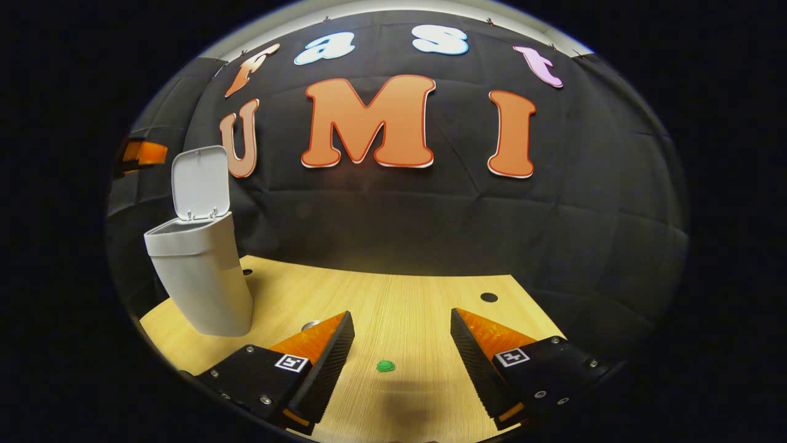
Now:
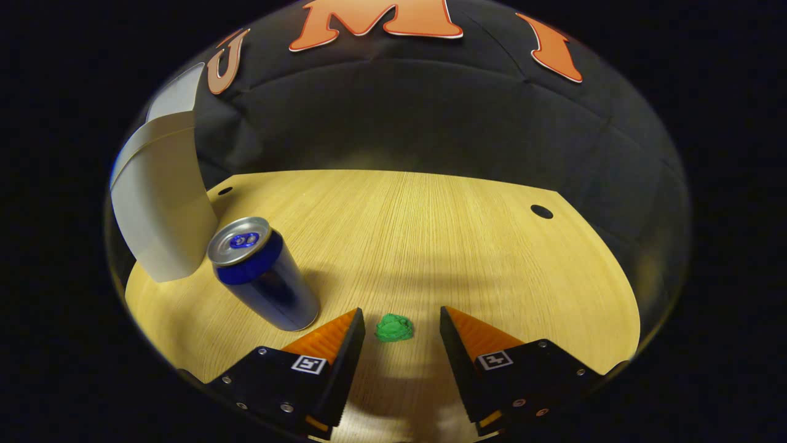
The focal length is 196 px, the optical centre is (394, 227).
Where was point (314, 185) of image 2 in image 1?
[325, 283]
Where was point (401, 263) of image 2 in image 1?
[388, 340]
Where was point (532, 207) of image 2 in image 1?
[482, 295]
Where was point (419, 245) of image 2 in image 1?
[399, 330]
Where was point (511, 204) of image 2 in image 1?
[464, 295]
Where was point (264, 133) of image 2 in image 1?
[281, 232]
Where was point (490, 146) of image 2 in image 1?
[452, 253]
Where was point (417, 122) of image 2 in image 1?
[399, 240]
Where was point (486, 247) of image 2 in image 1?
[441, 328]
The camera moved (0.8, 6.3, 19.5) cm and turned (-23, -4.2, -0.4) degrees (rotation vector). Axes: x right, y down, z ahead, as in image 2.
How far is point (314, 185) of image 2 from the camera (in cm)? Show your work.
In image 1: (325, 283)
Lens distortion: too large to triangulate
Depth by eye ≈ 39.4 cm
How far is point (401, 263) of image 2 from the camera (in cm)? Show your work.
In image 1: (388, 340)
Lens distortion: too large to triangulate
Depth by eye ≈ 22.6 cm
